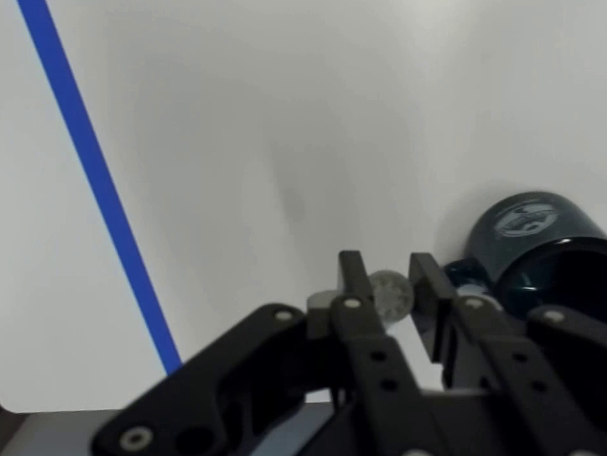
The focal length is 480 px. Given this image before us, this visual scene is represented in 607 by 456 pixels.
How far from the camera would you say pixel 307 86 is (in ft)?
1.185

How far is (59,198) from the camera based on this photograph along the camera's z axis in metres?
0.428

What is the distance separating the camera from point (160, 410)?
88 mm

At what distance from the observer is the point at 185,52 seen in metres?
0.360

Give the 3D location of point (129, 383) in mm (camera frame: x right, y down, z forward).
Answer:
(-193, 172, 525)

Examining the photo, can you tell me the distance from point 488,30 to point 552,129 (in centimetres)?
9.0

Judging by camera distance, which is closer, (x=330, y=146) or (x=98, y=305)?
(x=330, y=146)

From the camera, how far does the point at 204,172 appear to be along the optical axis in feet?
1.318

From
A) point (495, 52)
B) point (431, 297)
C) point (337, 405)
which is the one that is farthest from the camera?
point (495, 52)

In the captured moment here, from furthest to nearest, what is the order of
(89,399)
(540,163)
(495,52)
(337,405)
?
(89,399) > (540,163) > (495,52) > (337,405)

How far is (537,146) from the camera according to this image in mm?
364

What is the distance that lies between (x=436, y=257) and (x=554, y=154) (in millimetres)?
121

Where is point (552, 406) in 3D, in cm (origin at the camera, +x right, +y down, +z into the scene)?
(4.3, 3.1, 8.3)

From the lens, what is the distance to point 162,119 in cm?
38.6

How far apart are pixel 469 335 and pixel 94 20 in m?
0.363

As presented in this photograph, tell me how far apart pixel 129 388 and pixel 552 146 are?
481 mm

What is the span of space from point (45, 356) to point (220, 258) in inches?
9.92

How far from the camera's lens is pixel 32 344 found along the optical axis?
0.515 metres

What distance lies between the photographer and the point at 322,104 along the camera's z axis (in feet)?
1.202

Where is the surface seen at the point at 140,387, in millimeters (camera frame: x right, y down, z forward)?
(-182, 178, 527)

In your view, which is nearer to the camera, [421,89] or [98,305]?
[421,89]

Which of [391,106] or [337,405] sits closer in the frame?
[337,405]

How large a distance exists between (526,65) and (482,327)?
0.941 feet
